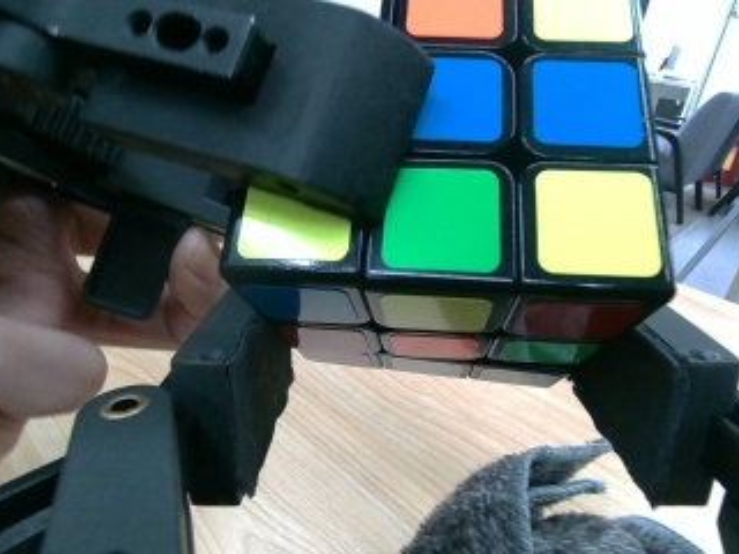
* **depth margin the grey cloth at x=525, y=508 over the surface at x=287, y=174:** 0.060 metres
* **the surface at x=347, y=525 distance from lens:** 0.218 metres
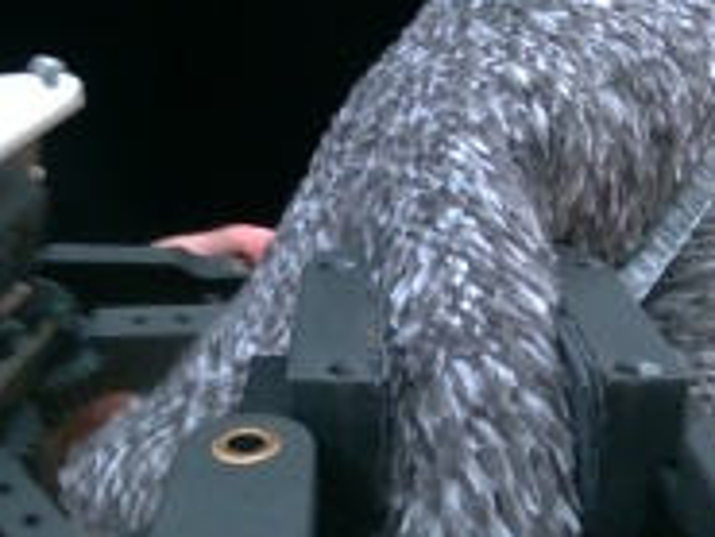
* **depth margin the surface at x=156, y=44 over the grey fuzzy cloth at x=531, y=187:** 1.048 metres
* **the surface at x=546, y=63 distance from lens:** 0.101 metres
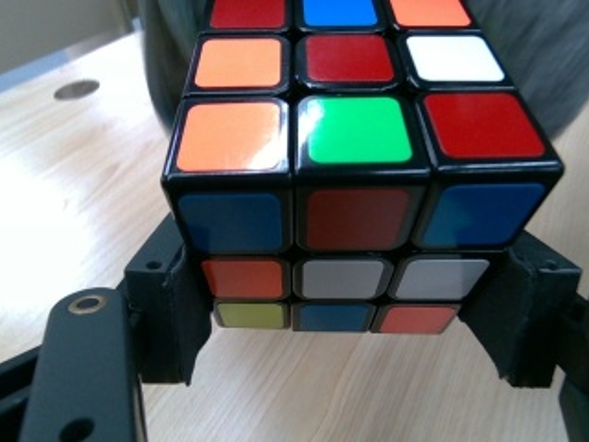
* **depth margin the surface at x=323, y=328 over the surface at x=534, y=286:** 0.029 metres
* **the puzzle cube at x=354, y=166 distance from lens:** 0.064 metres
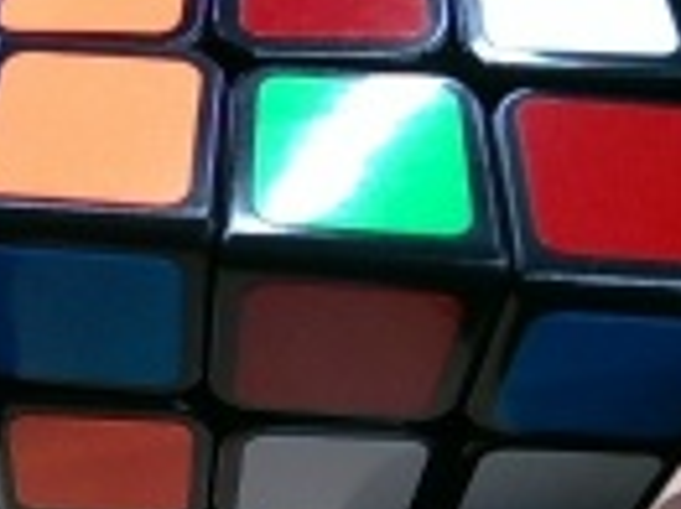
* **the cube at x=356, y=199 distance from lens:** 0.081 metres
